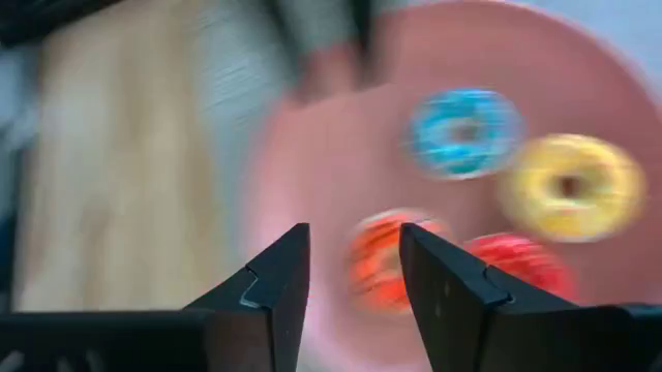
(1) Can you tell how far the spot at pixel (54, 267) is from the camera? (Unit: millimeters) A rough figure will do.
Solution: 259 mm
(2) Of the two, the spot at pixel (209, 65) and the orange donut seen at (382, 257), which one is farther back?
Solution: The spot at pixel (209, 65)
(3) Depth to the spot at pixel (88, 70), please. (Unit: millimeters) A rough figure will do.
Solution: 291 mm
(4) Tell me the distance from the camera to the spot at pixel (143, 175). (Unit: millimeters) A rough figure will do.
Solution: 247 mm
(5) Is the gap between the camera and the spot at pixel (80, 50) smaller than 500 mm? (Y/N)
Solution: Y
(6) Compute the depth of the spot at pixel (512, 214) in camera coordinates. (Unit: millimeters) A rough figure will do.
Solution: 159 mm
